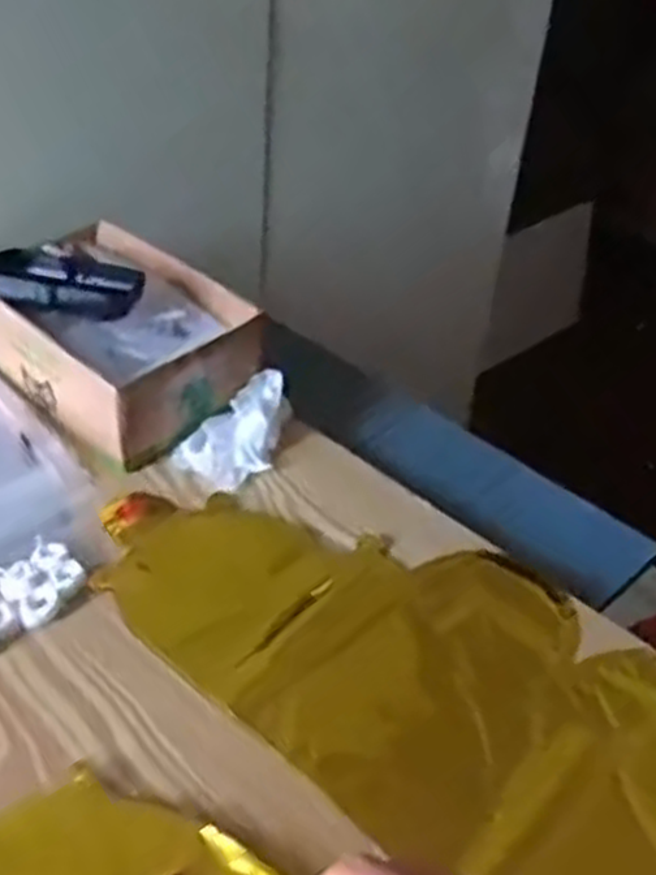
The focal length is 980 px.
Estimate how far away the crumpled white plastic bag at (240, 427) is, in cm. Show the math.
Edge pixels: (179, 469), (282, 373)
Physical size: about 9.2 cm
Size in the image = sqrt((282 - 179)^2 + (469 - 373)^2) = 141 px
Depth = focal length * physical size / size in the image = 980 * 9.2 / 141 = 63.9 cm
